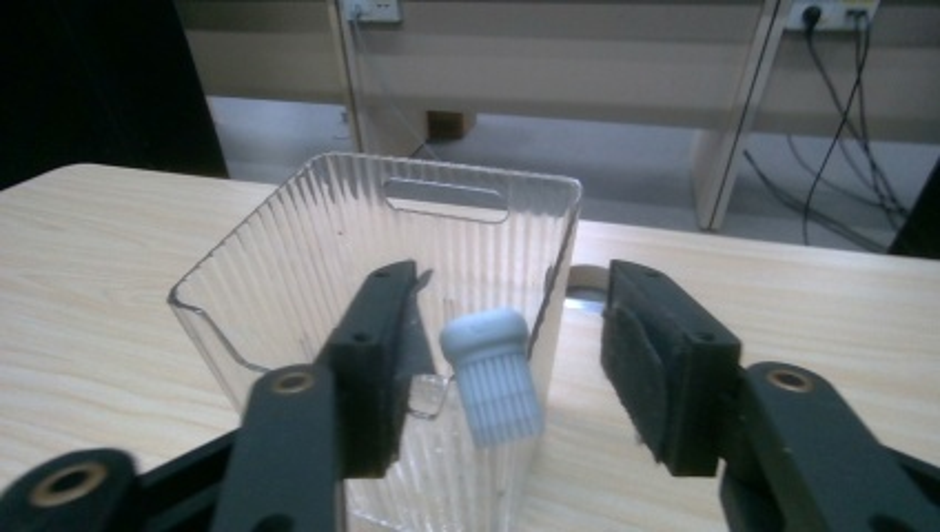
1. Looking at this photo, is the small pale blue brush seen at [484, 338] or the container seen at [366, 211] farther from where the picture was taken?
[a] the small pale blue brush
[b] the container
[b]
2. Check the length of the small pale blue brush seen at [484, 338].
16 mm
